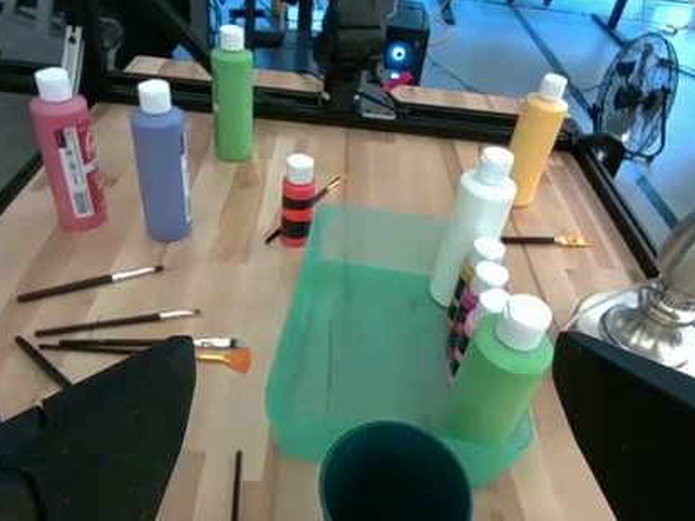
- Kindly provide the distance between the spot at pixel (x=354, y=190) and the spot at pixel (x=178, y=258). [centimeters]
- About 24.8 cm, straight-line.
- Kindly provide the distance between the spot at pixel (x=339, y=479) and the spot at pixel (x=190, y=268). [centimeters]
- About 30.4 cm, straight-line.
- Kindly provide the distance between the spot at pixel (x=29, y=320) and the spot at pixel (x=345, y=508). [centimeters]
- About 32.7 cm, straight-line.
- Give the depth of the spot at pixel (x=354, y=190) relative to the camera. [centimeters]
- Depth: 69.8 cm.
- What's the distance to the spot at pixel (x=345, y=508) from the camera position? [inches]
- It's roughly 13.5 in from the lens.
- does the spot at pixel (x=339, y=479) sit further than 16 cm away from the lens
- Yes.
